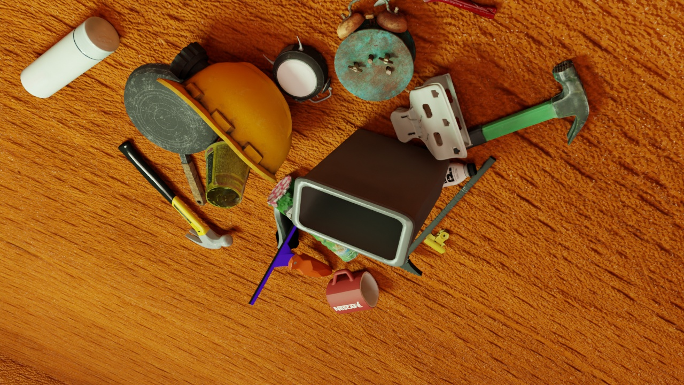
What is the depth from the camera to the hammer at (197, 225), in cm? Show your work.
Opposite edges: (118, 147), (226, 247)
Actual span parallel to the image plane ≈ 33.7 cm
Span in the image = √((226 − 118)² + (247 − 147)²) = 147 px
Focal length ≈ 490 px
Distance = focal length × actual span / span in the image = 490 × 33.7 / 147 = 112.3 cm
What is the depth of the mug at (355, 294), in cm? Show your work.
Opposite edges: (326, 291), (378, 291)
Actual span parallel to the image plane ≈ 12.5 cm
Span in the image = 378 − 326 = 52 px
Distance = focal length × actual span / span in the image = 490 × 12.5 / 52 = 117.8 cm
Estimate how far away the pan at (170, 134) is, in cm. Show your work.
Opposite edges: (126, 83), (204, 201)
Actual span parallel to the image plane ≈ 29.3 cm
Span in the image = √((204 − 126)² + (201 − 83)²) = 141 px
Distance = focal length × actual span / span in the image = 490 × 29.3 / 141 = 101.8 cm
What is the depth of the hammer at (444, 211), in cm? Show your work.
Opposite edges: (491, 157), (414, 274)
Actual span parallel to the image plane ≈ 27.5 cm
Span in the image = √((491 − 414)² + (274 − 157)²) = 140 px
Distance = focal length × actual span / span in the image = 490 × 27.5 / 140 = 96.2 cm
